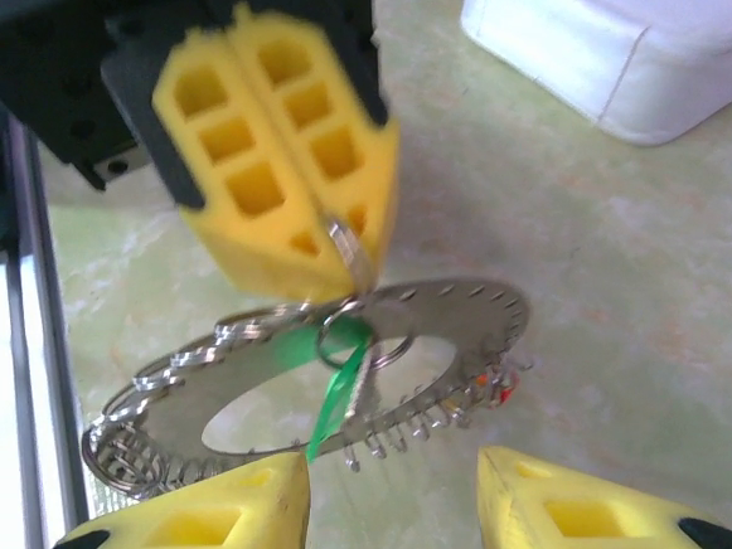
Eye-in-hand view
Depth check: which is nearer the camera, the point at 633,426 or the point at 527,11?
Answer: point at 633,426
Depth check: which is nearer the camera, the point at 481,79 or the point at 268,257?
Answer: point at 268,257
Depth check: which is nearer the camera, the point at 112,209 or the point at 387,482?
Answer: point at 387,482
